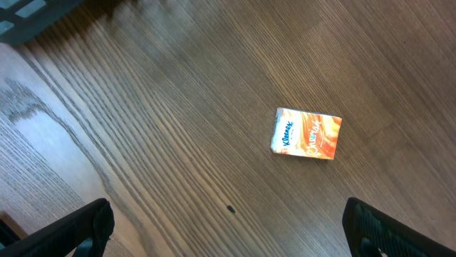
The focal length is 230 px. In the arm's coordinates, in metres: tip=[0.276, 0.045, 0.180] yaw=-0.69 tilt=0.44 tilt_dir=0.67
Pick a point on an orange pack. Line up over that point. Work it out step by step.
Orange pack: at (306, 130)
Spot straight below the gripper: (212, 151)
Gap right in the image ≈ 0.106 m
Gap up in the image ≈ 0.028 m
Image right, in the arm's axes = (cos(yaw), sin(yaw)) = (cos(-0.69), sin(-0.69)) = (0.771, -0.637)
Image up, in the arm's axes = (-sin(yaw), cos(yaw)) = (0.637, 0.771)
Move = gap right × image right + gap up × image up = 0.106 × (0.771, -0.637) + 0.028 × (0.637, 0.771) = (0.100, -0.046) m
Goal = tip + move = (0.276, 0.045) + (0.100, -0.046) = (0.376, -0.001) m
Length of the move = √(0.100² + (-0.046)²) = 0.110 m
Lined up to begin with (within 0.02 m)? 0.110 ≥ 0.02, so no
